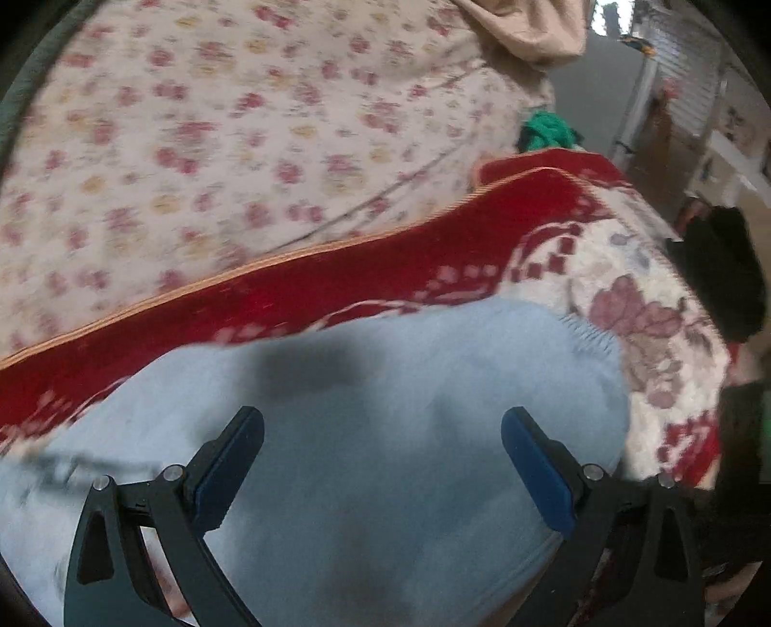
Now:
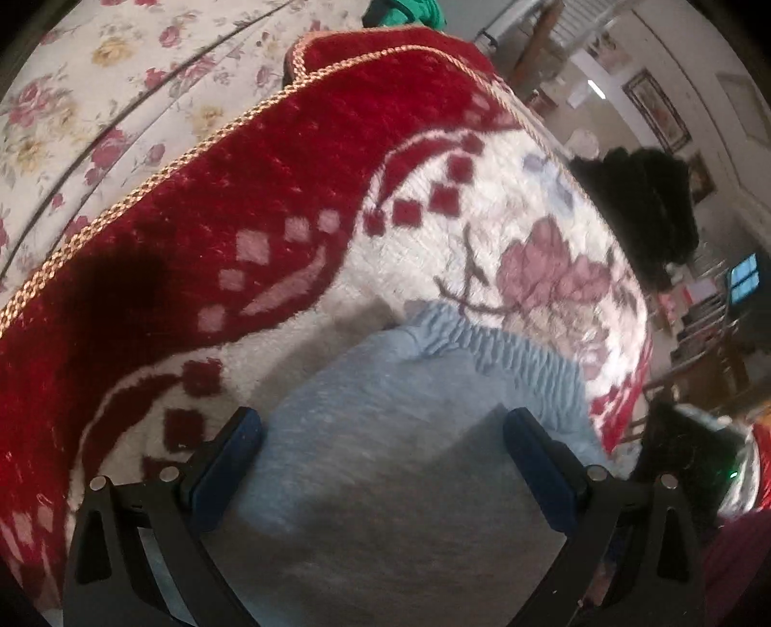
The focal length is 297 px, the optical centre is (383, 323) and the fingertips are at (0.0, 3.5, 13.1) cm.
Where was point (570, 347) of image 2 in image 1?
[646, 374]
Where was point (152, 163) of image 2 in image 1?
[399, 220]
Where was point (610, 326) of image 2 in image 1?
[683, 360]
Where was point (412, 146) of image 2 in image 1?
[539, 231]
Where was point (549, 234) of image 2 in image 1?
[626, 286]
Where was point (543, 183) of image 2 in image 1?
[625, 252]
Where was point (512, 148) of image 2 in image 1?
[604, 230]
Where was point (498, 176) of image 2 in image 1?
[592, 249]
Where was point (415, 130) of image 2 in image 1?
[541, 222]
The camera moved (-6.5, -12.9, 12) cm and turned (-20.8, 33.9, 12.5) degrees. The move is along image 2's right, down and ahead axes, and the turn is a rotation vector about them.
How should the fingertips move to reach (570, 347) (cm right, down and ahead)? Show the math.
In image 1: (646, 374)
Lens distortion: too large to triangulate
Estimated depth ≈ 24.5 cm
Right of the camera ≈ 18.1 cm
Down from the camera ≈ 2.3 cm
Offset = (right, down, depth) - fingertips = (18.1, 2.3, 24.5) - (0.0, 3.5, 13.1) = (18.1, -1.2, 11.4) cm
Between the fingers? no
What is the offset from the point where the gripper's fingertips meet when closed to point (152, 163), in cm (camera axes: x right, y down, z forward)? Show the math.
In image 1: (399, 220)
Lens distortion: too large to triangulate
Estimated depth ≈ 12.3 cm
Right of the camera ≈ -14.5 cm
Down from the camera ≈ -10.1 cm
Offset = (right, down, depth) - fingertips = (-14.5, -10.1, 12.3) - (0.0, 3.5, 13.1) = (-14.5, -13.6, -0.8) cm
Between the fingers? no
